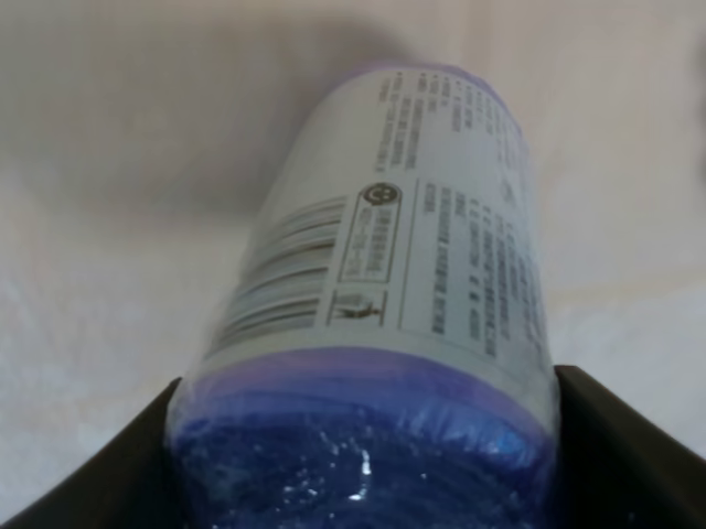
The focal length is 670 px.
| distance from camera to the point at column 659, row 387 (meters) | 0.253 |
| distant one of the point at column 385, row 41, the point at column 117, row 341 | point at column 117, row 341 |
| the point at column 256, row 110 depth (from camera) (meters) | 0.200 |
| distance camera to the point at column 602, row 294 (meters) | 0.233 |
| the point at column 656, row 214 depth (from camera) (meters) | 0.219 |
| the point at column 256, row 110 to the point at column 385, row 41 straight line (meters) | 0.043 |
| sensor-to-point at column 567, row 385 distance (meters) | 0.091 |
